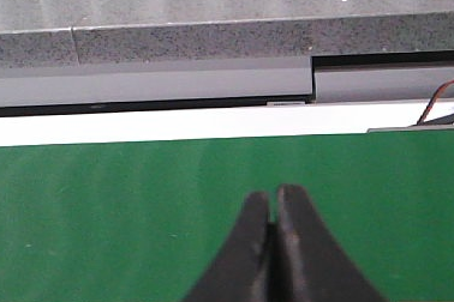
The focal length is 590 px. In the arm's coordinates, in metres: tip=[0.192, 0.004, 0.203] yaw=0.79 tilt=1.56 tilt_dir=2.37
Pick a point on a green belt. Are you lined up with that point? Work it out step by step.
Green belt: at (191, 219)
Going straight down, the gripper lands: below the image
Gap right in the image ~ -0.059 m
Gap up in the image ~ 0.174 m
Image right, in the arm's axes = (cos(yaw), sin(yaw)) = (cos(0.79), sin(0.79)) = (0.704, 0.710)
Image up, in the arm's axes = (-sin(yaw), cos(yaw)) = (-0.710, 0.704)
Move = gap right * image right + gap up * image up = -0.059 * (0.704, 0.710) + 0.174 * (-0.710, 0.704) = (-0.165, 0.081) m
Target = tip + move = (0.192, 0.004) + (-0.165, 0.081) = (0.027, 0.085) m
Distance to move = sqrt((-0.165)**2 + 0.081**2) = 0.184 m
Lined up (within 0.02 m)? 0.184 >= 0.02, so no
